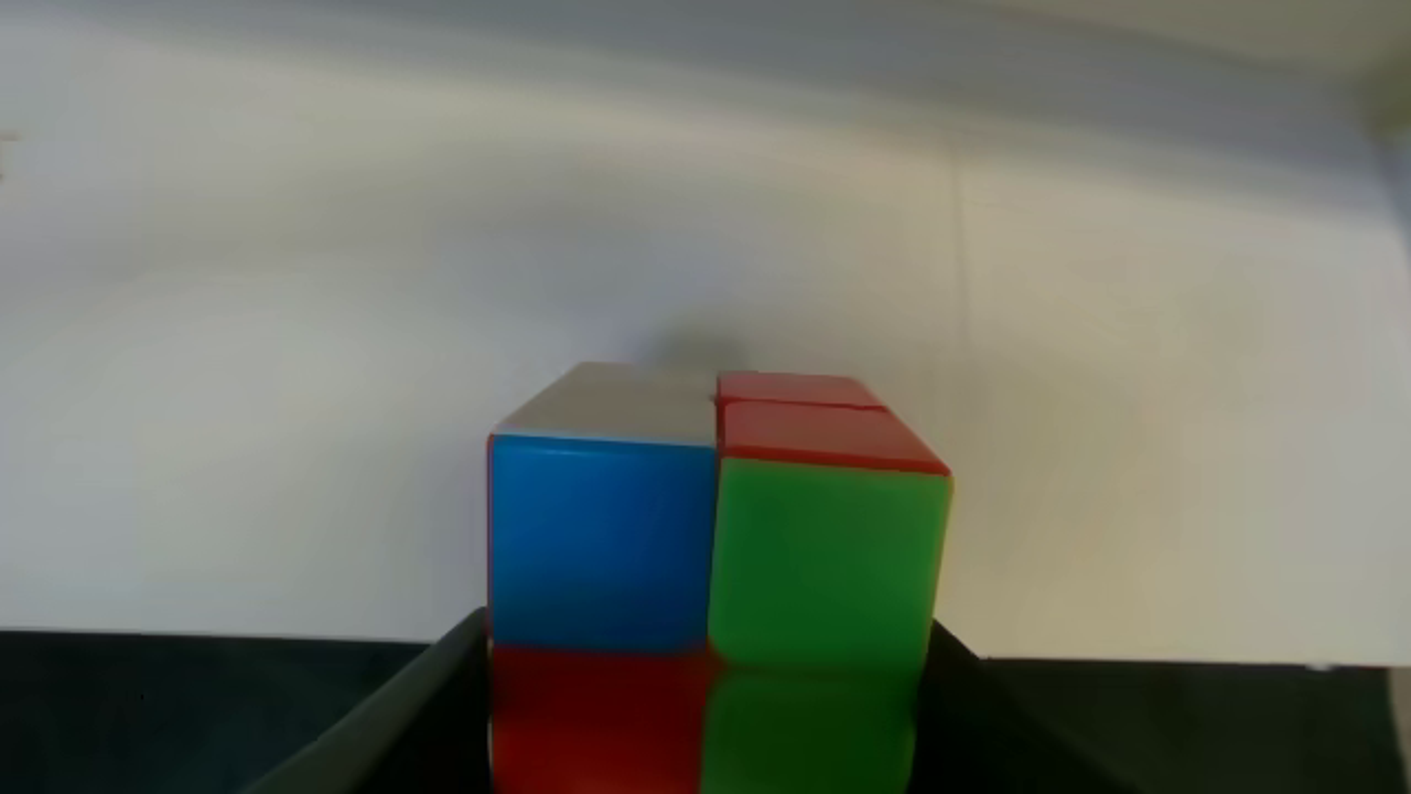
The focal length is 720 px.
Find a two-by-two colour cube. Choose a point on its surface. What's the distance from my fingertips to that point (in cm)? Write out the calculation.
Where the fingertips would meet: pixel (703, 625), depth ≈ 9.9 cm
Two-by-two colour cube: pixel (717, 506), depth ≈ 7.6 cm
Ahead = object depth − fingertip depth = 7.6 − 9.9 = -2.3 cm
Right of the fingertips ≈ 0.1 cm
Down from the fingertips ≈ -2.0 cm
Total distance = √(ahead² + right² + down²) = √((-2.3)² + 0.1² + (-2.0)²) = 3.0 cm
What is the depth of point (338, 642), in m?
0.16
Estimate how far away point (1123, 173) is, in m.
0.23
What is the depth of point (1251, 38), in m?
0.24
